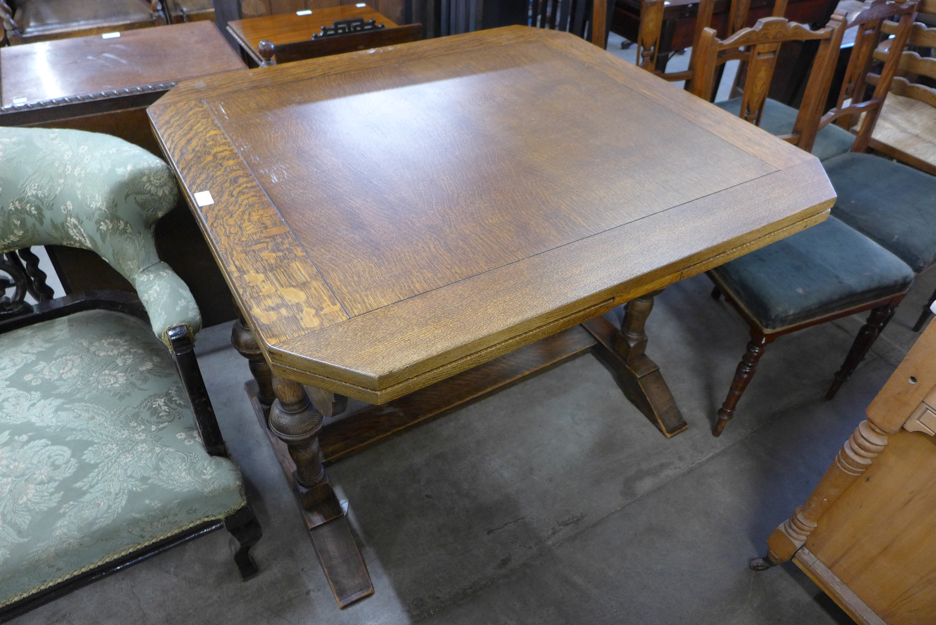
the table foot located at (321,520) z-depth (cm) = 155.3
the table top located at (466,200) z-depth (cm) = 126.0
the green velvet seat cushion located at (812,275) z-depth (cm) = 162.6
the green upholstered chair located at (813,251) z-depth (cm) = 167.9
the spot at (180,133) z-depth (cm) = 138.8
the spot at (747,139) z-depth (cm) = 142.2
